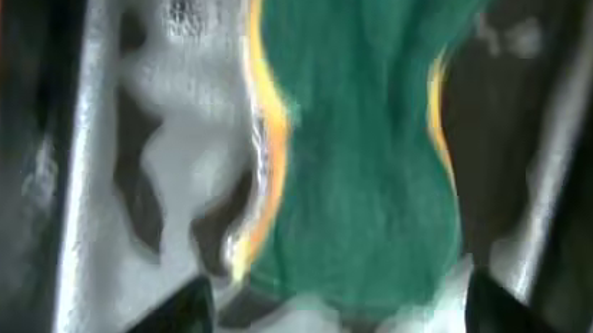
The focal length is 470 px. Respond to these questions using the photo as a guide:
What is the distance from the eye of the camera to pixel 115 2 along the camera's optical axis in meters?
0.157

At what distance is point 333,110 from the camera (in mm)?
143

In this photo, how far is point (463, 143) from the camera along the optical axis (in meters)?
0.170

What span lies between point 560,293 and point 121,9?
0.186 metres

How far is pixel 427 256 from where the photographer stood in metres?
0.157

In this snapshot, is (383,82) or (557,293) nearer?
(383,82)

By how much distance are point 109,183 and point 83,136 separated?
19 mm

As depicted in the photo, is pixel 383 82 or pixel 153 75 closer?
pixel 383 82

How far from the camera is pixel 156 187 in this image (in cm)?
17.5

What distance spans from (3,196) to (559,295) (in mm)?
193

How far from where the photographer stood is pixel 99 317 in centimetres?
18.9

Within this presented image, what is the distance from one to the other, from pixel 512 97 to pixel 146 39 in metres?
0.132

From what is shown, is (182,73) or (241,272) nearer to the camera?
(182,73)

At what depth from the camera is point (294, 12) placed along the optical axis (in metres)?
0.135

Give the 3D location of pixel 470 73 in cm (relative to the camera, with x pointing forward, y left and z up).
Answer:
(16.3, -6.4, 3.4)

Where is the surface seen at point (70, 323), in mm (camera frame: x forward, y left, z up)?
(189, 84, -59)

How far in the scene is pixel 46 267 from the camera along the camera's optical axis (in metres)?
0.176

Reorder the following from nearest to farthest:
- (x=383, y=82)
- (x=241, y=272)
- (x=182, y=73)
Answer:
(x=383, y=82)
(x=182, y=73)
(x=241, y=272)

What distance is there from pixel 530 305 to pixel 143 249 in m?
0.149

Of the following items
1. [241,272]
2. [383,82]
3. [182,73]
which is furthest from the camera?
[241,272]

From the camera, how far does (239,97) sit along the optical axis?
166 millimetres

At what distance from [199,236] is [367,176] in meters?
0.070

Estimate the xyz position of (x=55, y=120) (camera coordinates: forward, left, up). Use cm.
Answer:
(16.1, 7.9, 1.5)
